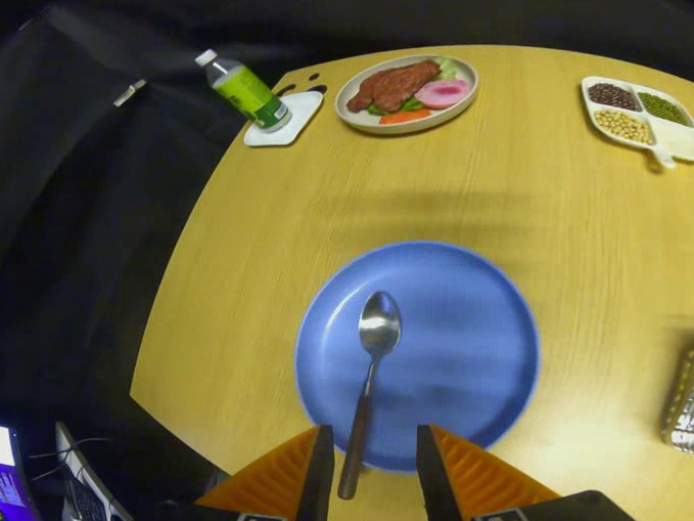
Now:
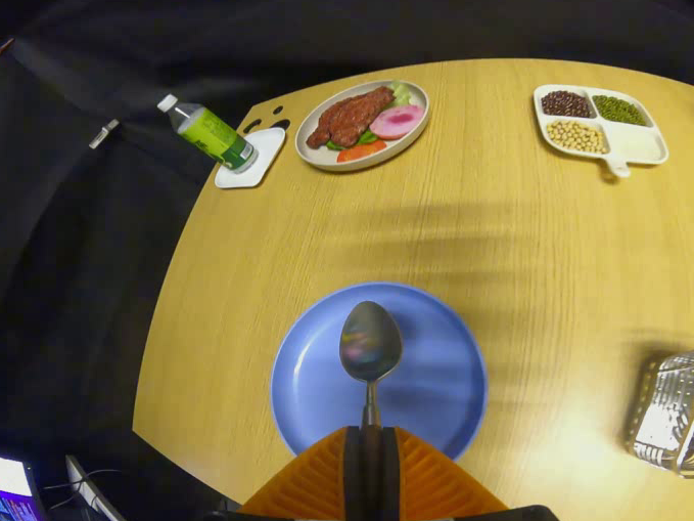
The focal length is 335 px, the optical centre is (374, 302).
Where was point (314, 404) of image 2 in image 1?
[341, 370]
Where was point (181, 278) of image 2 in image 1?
[198, 237]
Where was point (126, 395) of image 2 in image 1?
[126, 359]
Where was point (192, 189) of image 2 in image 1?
[216, 150]
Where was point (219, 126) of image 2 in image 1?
[256, 83]
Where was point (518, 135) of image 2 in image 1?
[566, 118]
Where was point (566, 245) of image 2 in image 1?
[614, 226]
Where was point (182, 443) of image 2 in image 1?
[183, 412]
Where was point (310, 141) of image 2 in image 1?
[350, 105]
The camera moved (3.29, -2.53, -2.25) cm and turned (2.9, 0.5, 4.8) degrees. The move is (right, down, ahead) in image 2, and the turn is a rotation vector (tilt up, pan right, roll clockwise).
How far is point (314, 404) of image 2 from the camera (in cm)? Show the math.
Same point in image 1: (341, 370)
Lens distortion: too large to triangulate
Depth ≈ 31.2 cm
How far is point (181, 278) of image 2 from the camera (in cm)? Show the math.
Same point in image 1: (198, 237)
Lens distortion: too large to triangulate
Depth ≈ 49.1 cm
